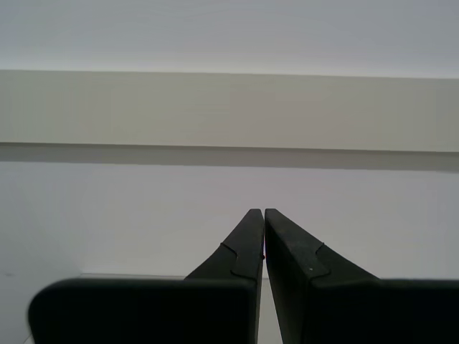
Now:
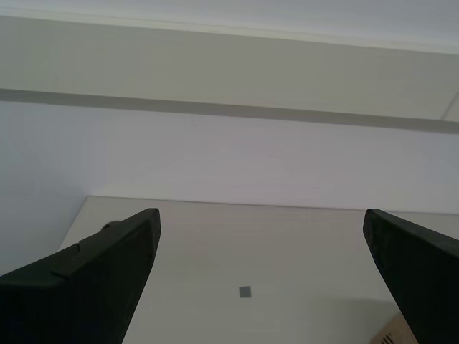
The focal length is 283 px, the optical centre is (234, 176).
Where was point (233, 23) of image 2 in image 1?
[240, 66]
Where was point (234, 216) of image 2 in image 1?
hidden
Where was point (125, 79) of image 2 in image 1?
[130, 119]
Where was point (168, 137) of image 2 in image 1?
[173, 190]
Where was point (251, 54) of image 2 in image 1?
[259, 89]
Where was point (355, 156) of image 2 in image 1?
[384, 207]
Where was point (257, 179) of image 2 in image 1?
hidden
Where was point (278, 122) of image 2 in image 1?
[293, 169]
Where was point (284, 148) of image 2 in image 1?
[302, 200]
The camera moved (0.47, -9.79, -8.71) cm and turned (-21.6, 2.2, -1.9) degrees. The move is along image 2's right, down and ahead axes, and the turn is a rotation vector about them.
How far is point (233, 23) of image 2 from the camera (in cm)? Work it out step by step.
Same point in image 1: (240, 66)
Lens distortion: small
Corrected for the turn = (240, 66) rotated by (21.6, -2.2, 1.9) degrees = (236, -86)
Shift in y = -86 - 23 = -109 px
Pixels from centre = -86 - 176 = -262 px
Depth = (focal length * move down - pixels from centre * move ahead) / shift = (283 * (-9.79) - (-262) * (-8.71)) / (-109) = (-2770.57 - 2282.02) / (-109) = -5052.59 / (-109) = 46.4 cm
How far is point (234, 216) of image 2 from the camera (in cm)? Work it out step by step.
Same point in image 1: hidden, so can't triangulate
Depth by eye ~ 69.9 cm
